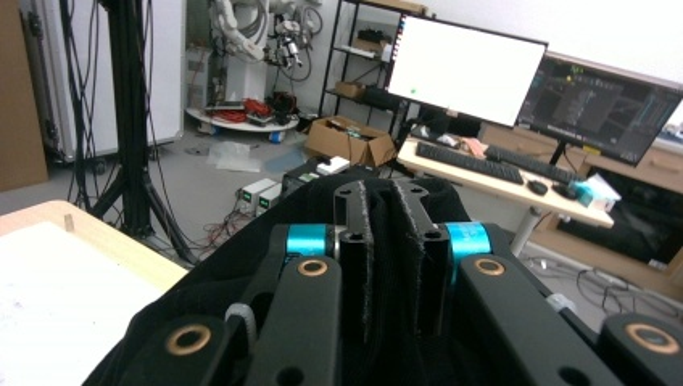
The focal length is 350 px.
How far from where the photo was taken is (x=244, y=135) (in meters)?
2.966

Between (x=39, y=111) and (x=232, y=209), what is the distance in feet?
3.479

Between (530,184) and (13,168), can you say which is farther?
(13,168)

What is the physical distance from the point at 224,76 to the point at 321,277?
3219 mm

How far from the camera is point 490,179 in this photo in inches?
53.70

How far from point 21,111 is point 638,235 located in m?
3.379

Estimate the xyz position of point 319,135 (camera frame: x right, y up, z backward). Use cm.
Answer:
(-16.9, 44.0, -272.6)

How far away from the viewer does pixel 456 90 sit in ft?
5.091

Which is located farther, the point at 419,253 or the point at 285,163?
the point at 285,163

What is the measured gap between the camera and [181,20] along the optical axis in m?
2.019

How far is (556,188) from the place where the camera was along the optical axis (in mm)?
1400

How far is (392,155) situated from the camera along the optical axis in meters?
2.828

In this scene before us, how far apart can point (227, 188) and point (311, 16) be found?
1.923 meters

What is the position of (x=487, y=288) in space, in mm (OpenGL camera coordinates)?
(26, -17, -63)

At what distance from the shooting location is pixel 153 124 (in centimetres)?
216.3

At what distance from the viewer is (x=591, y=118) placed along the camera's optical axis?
1438 millimetres

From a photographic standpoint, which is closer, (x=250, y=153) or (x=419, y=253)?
(x=419, y=253)
